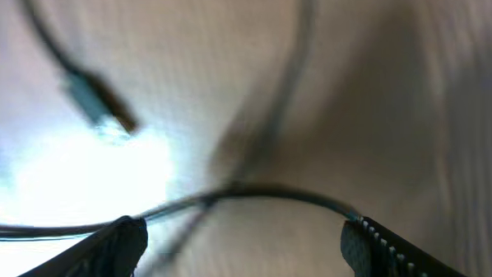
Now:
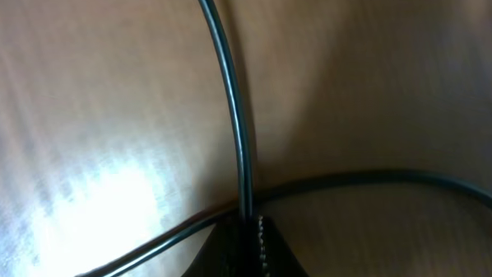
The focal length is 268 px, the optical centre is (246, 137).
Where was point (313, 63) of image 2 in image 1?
[320, 23]
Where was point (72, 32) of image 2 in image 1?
out of view
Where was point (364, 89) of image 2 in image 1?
[351, 46]
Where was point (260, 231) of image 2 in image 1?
on the gripper
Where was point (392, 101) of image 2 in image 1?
[368, 58]
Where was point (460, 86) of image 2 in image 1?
[414, 56]
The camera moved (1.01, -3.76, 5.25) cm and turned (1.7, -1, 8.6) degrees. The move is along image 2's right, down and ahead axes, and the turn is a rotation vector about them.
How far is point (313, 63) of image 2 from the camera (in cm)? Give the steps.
In image 1: (320, 23)
Lens distortion: small
Without the rotation = (320, 23) rotated by (-1.7, 1, -8.6) degrees = (307, 22)
Parallax in y = 22 − 63 = -41 px
Pixels from centre = 22 − 137 = -115 px
Depth = (focal length × move down − pixels from centre × move ahead) / parallax = (268 × (-3.76) − (-115) × 5.25) / (-41) = (-1007.68 − (-603.75)) / (-41) = -403.93 / (-41) = 9.9 cm
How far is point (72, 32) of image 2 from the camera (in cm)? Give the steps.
In image 1: out of view, so can't triangulate
Estimated depth ≈ 9.2 cm
